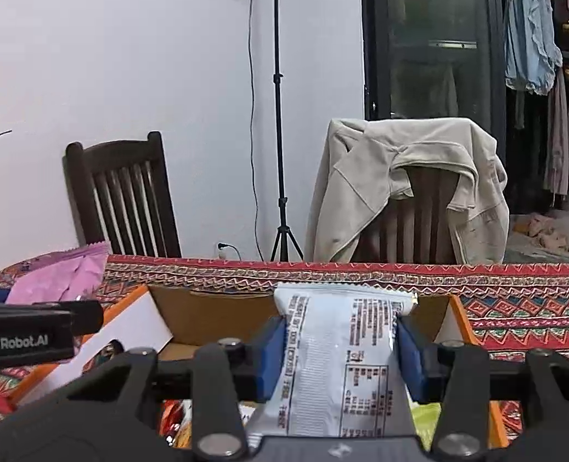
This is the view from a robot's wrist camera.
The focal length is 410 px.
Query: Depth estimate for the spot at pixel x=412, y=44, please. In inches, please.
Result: 70.3
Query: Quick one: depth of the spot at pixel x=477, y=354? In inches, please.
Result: 3.3
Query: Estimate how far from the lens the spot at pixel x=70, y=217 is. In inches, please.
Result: 35.2
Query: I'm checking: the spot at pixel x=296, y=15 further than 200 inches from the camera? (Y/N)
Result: N
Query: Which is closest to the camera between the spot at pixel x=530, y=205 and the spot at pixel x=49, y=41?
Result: spot at pixel x=49, y=41
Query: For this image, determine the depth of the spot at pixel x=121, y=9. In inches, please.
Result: 39.0
